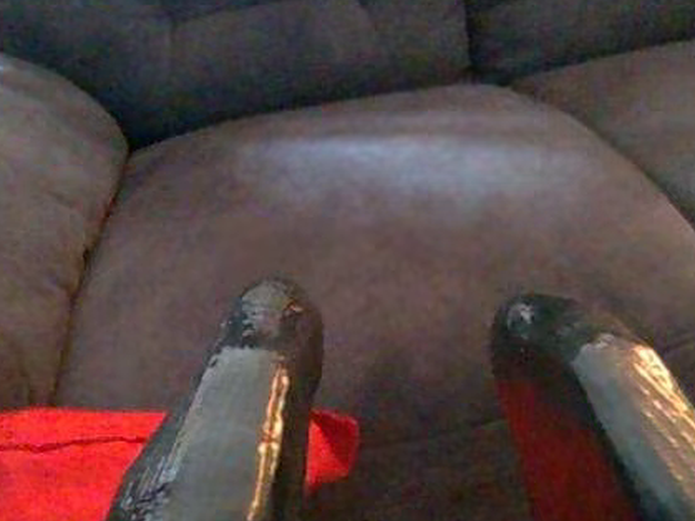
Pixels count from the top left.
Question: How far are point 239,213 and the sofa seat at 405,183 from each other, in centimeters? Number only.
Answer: 14.0

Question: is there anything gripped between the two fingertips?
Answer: no, nothing

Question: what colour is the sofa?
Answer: brown

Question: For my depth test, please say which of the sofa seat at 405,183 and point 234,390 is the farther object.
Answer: sofa seat at 405,183

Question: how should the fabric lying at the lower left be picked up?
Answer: pinch a loose edge gently

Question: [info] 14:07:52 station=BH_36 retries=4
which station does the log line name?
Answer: the log line names station BH_36.

